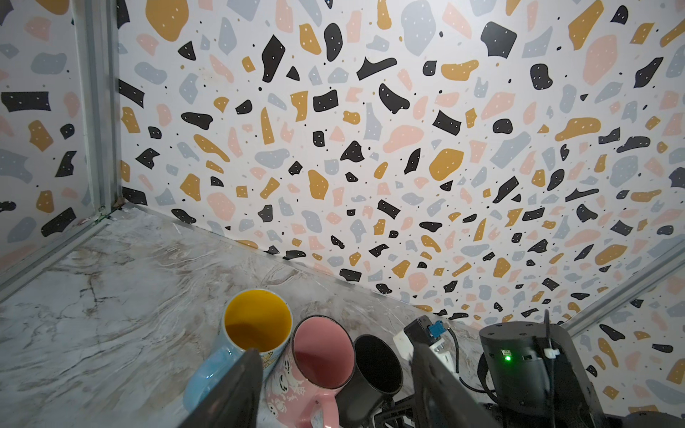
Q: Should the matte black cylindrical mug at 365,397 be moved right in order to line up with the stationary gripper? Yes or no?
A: No.
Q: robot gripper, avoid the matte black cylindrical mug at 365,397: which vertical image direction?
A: Up.
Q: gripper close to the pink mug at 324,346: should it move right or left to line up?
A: Left.
